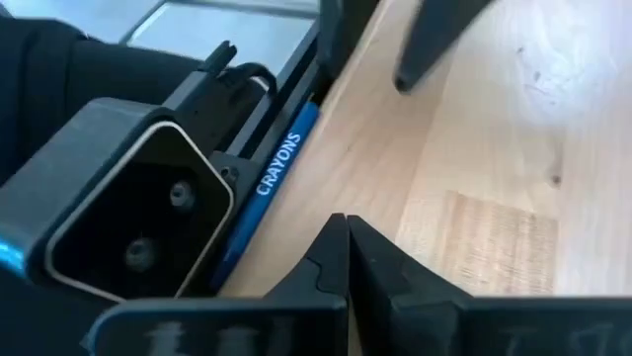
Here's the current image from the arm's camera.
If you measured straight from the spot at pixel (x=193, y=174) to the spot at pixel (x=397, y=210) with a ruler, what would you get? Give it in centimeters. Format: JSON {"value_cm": 6.6}
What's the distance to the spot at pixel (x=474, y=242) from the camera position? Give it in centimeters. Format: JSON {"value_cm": 9.9}
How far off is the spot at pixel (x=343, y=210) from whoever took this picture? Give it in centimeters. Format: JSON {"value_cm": 11.1}
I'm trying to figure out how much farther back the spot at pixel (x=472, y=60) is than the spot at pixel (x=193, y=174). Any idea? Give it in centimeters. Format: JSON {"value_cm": 4.9}
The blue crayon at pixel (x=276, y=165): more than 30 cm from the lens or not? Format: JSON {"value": false}
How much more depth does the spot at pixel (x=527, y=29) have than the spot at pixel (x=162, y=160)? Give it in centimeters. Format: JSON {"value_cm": 6.3}
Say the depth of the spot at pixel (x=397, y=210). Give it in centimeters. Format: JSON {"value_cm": 10.8}
